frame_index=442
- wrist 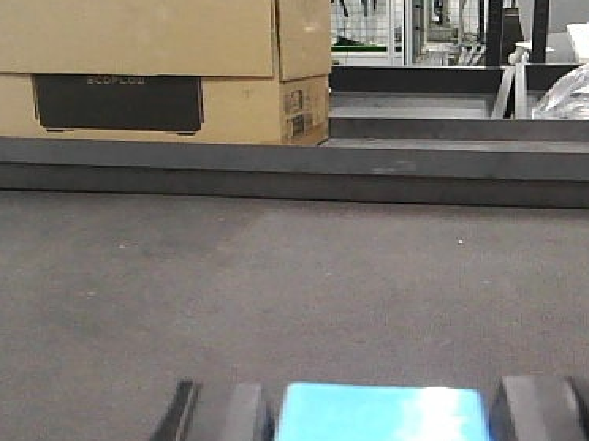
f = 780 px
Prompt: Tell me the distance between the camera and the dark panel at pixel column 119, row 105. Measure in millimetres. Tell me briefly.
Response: 1091 mm, roughly.

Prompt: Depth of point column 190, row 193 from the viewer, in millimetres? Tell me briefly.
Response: I'd estimate 1092 mm.

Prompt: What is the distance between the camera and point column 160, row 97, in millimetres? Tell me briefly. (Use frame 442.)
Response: Point column 160, row 97 sits about 1071 mm away.

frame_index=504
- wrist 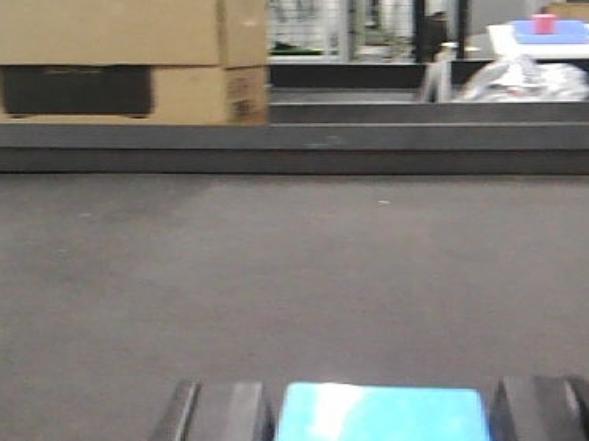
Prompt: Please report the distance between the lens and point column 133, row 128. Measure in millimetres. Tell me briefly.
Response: The camera is 1176 mm from point column 133, row 128.

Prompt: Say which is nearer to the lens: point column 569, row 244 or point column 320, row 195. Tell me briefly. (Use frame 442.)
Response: Point column 569, row 244 is nearer the lens.

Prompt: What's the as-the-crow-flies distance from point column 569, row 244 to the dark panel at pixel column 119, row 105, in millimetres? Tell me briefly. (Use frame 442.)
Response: Around 618 mm, point to point.

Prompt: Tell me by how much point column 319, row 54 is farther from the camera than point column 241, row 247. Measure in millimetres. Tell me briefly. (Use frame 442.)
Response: Around 227 mm deeper.

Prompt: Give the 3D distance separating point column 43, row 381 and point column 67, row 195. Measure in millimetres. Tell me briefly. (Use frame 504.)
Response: 483 mm

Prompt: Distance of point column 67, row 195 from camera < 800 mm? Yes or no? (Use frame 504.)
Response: no

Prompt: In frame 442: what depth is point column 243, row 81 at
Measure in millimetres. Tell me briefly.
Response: Depth: 1034 mm.

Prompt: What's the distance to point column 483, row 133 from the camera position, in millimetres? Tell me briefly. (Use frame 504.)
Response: It's about 1083 mm away.

